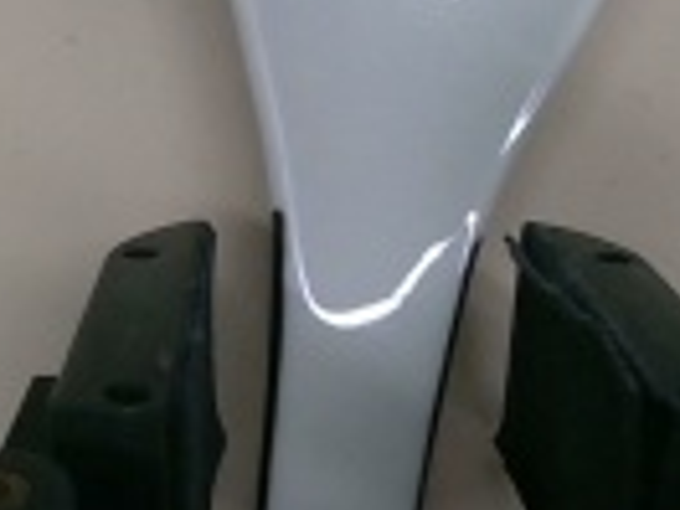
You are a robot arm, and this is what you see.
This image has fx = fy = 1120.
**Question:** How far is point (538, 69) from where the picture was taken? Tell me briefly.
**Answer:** The distance from the camera to point (538, 69) is 9.4cm.

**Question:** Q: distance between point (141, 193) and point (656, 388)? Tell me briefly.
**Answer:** Straight-line distance, point (141, 193) to point (656, 388): 5.7cm.

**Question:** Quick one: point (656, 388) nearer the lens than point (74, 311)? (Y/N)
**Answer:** Y

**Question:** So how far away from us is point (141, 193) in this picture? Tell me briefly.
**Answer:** From the lens, point (141, 193) is about 11.1cm away.

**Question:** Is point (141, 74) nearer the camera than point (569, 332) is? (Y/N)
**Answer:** N

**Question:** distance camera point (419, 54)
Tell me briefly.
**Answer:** Relative to the camera, point (419, 54) sits at a depth of 9.1cm.

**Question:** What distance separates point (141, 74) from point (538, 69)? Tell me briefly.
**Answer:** Point (538, 69) lies at a distance from point (141, 74) of about 4.0cm.

